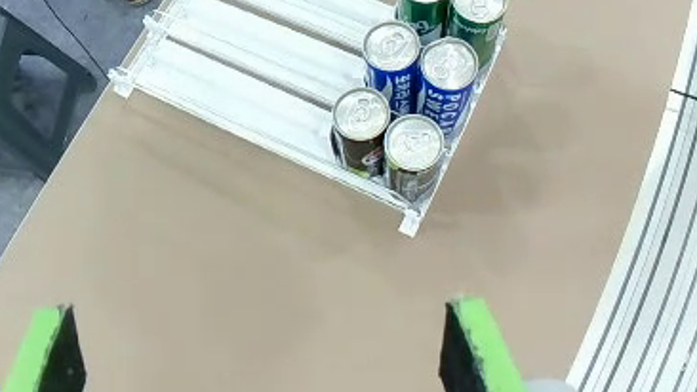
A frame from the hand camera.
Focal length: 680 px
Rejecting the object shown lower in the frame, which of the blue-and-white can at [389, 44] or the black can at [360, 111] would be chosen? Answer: The blue-and-white can
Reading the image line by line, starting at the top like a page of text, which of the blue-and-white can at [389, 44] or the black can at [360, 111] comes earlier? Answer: The blue-and-white can
